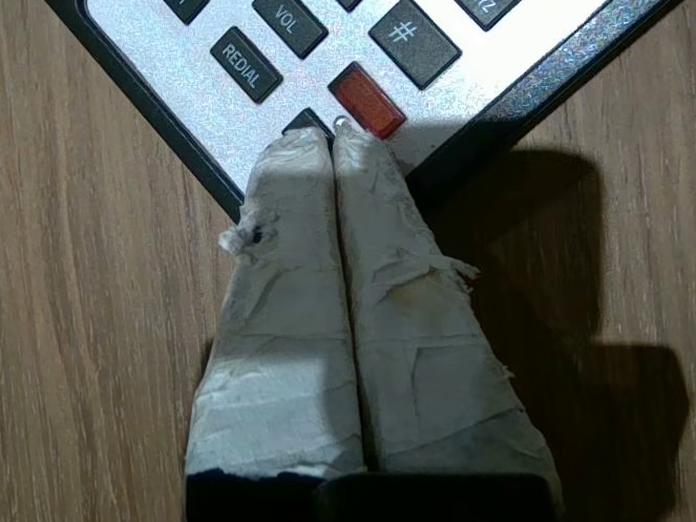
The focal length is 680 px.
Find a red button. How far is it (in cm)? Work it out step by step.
Position in the image: (363, 98)
Endpoints: (340, 73), (393, 132)
Apparent size = √((393 - 340)² + (132 - 73)²) = 79 px
True size ≈ 1.5 cm
Distance = focal length · true size / apparent size = 680 · 1.5 / 79 = 12.9 cm
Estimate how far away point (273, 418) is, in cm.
7.2
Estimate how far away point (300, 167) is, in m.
0.102
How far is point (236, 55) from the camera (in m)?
0.136
